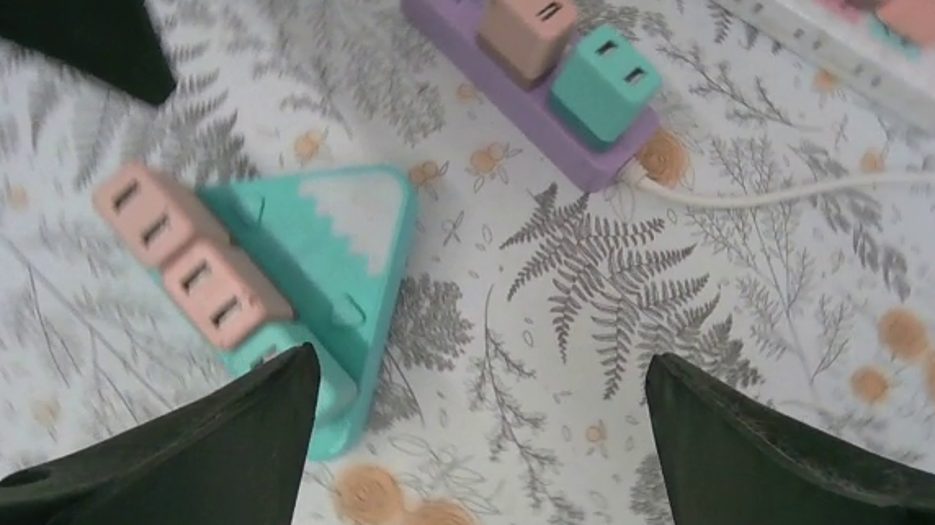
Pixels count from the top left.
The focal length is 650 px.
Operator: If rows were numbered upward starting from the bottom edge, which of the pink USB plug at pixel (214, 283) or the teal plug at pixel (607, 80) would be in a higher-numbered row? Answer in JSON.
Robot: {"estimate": "the teal plug"}
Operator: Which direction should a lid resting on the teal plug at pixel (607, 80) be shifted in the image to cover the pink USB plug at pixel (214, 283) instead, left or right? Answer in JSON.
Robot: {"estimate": "left"}
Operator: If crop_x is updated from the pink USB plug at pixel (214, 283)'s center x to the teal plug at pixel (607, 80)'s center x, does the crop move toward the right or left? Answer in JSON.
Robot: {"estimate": "right"}
